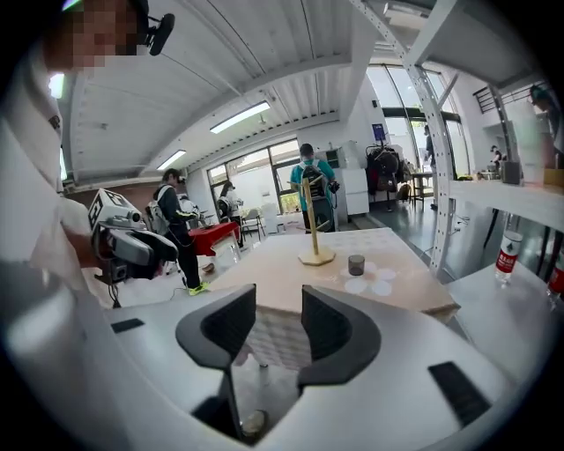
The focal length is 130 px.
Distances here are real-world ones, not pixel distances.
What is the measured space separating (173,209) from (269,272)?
137.4 centimetres

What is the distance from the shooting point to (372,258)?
1.445 feet

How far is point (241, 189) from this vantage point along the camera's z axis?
14.165ft

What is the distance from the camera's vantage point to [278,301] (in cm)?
35.6

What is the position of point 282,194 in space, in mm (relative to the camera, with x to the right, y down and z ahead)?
(59, -884, 4002)

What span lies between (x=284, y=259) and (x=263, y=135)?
3.82 metres

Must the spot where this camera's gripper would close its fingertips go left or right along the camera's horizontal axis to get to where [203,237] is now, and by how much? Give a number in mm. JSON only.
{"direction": "left", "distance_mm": 933}

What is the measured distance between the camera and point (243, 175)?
4181mm

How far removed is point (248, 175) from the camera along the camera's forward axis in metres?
4.13

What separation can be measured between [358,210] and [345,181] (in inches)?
28.17

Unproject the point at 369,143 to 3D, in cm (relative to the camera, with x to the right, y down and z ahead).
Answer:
(222.4, -199.9, 266.6)

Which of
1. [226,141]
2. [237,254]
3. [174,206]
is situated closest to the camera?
[174,206]

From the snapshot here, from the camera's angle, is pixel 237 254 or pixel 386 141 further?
pixel 386 141

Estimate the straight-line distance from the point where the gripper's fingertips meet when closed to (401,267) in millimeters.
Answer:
476

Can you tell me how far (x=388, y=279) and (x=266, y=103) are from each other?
8.190ft

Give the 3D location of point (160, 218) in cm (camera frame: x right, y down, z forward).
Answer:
(-130.5, -4.7, 116.7)

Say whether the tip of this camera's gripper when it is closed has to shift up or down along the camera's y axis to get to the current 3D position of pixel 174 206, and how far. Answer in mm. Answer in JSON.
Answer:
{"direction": "up", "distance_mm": 237}

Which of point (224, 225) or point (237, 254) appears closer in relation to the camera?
point (224, 225)

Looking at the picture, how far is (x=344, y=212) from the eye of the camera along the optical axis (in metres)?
2.97

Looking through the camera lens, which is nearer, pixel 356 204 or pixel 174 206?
pixel 174 206

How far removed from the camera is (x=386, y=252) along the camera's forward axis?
44.6cm

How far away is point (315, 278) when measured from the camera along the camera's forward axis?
0.42 meters

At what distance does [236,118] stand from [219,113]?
0.60 meters

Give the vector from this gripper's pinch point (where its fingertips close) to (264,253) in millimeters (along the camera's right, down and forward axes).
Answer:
(-80, 113, 615)

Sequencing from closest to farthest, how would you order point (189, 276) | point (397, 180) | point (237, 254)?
point (189, 276) < point (237, 254) < point (397, 180)

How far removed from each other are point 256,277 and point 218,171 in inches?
191.56

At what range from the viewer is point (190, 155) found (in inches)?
135.56
